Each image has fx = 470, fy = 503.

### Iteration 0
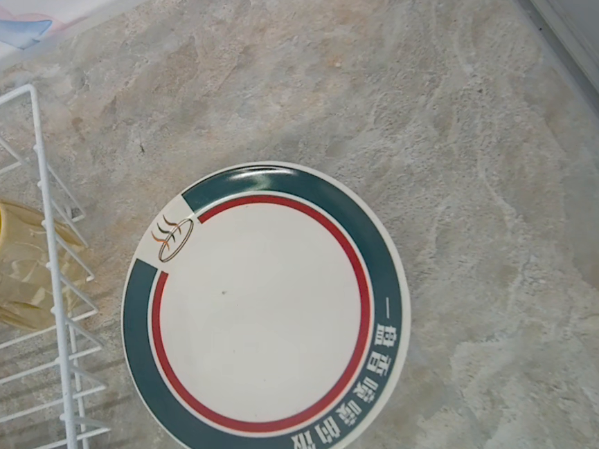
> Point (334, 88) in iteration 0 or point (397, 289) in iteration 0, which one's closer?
In the depth comparison of point (397, 289) in iteration 0 and point (334, 88) in iteration 0, the closer one is point (397, 289) in iteration 0.
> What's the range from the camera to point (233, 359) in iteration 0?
Point (233, 359) in iteration 0 lies at roughly 29.7 cm from the camera.

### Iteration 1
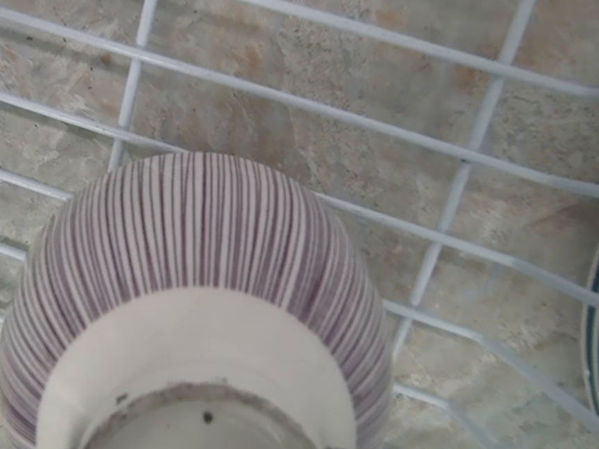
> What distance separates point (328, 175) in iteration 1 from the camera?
Measured from the camera, point (328, 175) in iteration 1 is 18.3 cm away.
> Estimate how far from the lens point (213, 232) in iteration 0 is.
Point (213, 232) in iteration 0 lies at roughly 32.4 cm from the camera.
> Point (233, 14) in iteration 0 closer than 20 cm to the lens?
No.
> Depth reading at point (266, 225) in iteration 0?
Along the camera's viewing axis, point (266, 225) in iteration 0 is 32.2 cm out.
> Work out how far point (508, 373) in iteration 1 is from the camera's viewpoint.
Relative to the camera, point (508, 373) in iteration 1 sits at a depth of 20.2 cm.
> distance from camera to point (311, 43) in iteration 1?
The camera is separated from point (311, 43) in iteration 1 by 17.3 cm.
